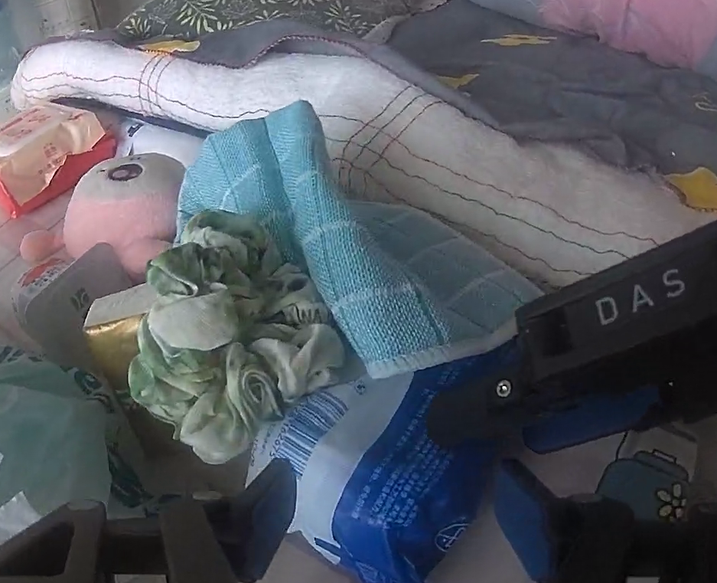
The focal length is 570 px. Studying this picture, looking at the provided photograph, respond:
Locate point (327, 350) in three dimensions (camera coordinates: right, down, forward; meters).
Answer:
(-0.010, 0.019, 0.189)

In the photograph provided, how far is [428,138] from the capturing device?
324 millimetres

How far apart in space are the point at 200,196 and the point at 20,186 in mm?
273

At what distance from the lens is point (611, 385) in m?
0.123

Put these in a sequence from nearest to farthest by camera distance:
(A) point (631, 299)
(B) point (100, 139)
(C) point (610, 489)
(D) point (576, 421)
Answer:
(A) point (631, 299) → (D) point (576, 421) → (C) point (610, 489) → (B) point (100, 139)

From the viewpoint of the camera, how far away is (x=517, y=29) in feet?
1.956

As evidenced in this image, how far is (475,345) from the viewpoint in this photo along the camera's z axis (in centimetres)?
19.0

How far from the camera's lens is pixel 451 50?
0.518 m

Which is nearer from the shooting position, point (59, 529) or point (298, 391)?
point (59, 529)

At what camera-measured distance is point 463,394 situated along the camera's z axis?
0.553ft

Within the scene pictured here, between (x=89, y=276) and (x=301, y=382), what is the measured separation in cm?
16.0

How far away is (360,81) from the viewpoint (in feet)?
1.186

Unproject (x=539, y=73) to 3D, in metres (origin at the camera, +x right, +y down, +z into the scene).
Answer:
(0.147, -0.182, 0.433)

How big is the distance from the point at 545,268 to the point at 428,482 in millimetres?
132

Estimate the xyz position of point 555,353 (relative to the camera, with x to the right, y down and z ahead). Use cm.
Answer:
(4.3, 1.3, 11.9)

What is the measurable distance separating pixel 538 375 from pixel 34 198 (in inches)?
18.06

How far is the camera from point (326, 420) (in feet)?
0.641

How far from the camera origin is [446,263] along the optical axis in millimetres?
239

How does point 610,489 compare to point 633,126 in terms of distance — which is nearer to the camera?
point 610,489

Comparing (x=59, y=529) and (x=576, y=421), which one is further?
(x=576, y=421)

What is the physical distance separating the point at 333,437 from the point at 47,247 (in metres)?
0.230

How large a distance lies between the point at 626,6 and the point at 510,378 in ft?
1.507

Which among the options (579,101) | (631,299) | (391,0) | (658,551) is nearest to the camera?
(658,551)
